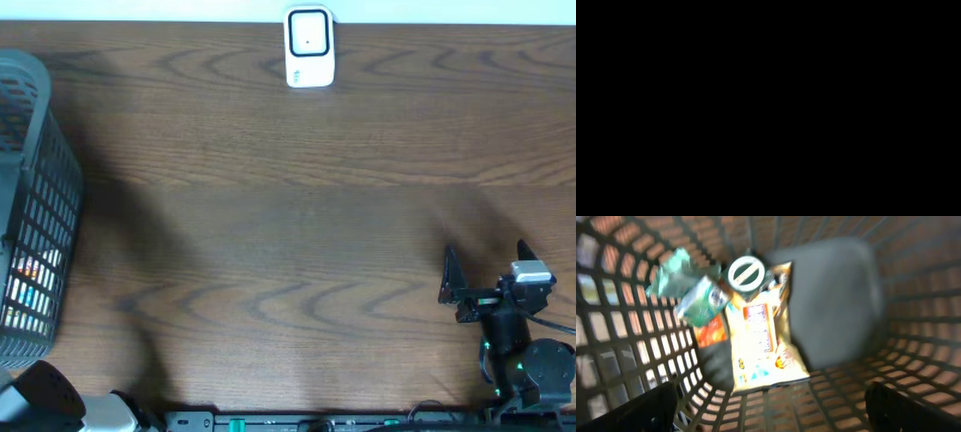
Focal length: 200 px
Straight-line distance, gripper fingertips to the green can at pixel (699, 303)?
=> 22.3 cm.
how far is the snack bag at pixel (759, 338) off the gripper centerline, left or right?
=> Left by 1.7 cm.
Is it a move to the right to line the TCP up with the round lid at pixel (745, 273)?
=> No.
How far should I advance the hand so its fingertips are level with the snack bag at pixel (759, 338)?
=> 20.5 cm.
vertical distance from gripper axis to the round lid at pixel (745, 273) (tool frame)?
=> Up by 0.7 cm.
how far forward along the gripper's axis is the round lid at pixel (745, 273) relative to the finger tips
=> 25.1 cm.
